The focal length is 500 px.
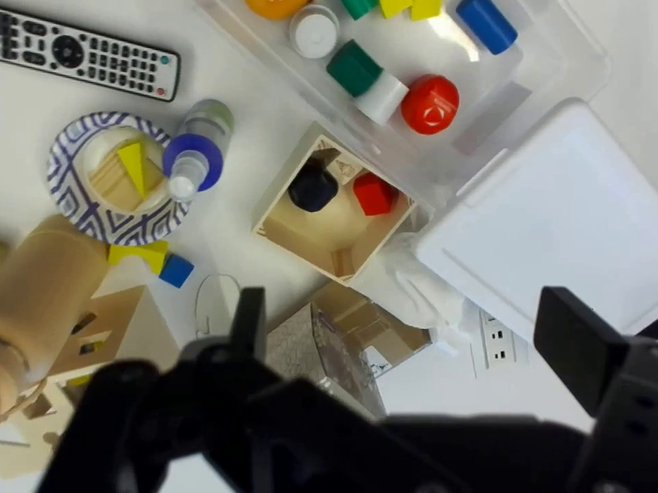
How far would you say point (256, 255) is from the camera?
61.1 cm

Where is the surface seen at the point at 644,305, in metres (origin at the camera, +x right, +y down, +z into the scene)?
(0.364, 0.069, 0.601)

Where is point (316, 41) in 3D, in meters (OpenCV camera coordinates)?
(-0.012, -0.192, 0.471)

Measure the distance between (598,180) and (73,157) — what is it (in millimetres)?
531

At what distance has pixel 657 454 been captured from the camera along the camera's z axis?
0.08 metres

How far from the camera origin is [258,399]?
0.09m

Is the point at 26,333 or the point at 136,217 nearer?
the point at 26,333

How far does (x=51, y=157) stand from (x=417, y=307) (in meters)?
0.43

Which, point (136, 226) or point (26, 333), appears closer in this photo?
point (26, 333)

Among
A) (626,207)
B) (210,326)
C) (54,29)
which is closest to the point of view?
(54,29)

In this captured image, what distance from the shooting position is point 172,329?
65.4cm

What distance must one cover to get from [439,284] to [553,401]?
375 mm

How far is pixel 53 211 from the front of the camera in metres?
0.56

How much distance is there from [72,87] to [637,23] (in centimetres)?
58.2

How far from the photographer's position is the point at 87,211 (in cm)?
53.7

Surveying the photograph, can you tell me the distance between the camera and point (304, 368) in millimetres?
505

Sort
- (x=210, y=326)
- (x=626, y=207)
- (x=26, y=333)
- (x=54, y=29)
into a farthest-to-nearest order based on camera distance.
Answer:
(x=210, y=326) → (x=626, y=207) → (x=54, y=29) → (x=26, y=333)

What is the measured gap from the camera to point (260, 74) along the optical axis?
515mm

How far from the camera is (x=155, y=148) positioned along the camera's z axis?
526 mm

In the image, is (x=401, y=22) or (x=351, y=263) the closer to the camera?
(x=401, y=22)

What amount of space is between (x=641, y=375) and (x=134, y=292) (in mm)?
588

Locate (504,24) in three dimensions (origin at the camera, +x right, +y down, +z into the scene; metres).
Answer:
(0.168, -0.214, 0.493)
